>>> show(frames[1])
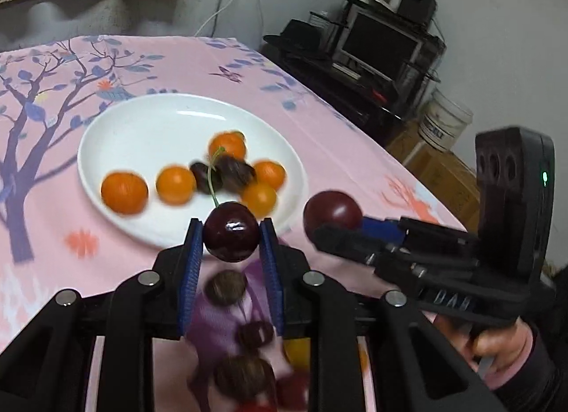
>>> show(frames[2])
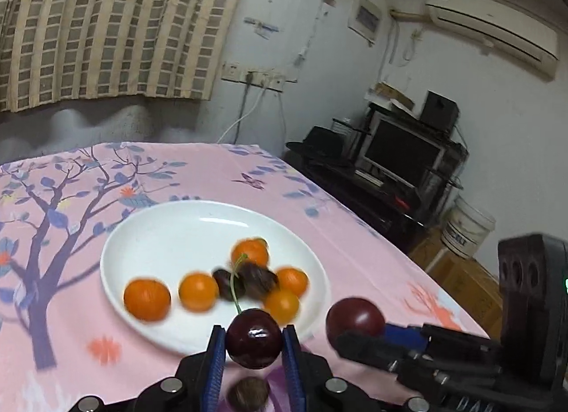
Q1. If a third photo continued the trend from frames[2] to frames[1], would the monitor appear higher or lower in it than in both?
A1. Higher

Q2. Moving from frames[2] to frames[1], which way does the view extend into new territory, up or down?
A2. Down

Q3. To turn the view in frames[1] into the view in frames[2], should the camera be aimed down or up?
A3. Up

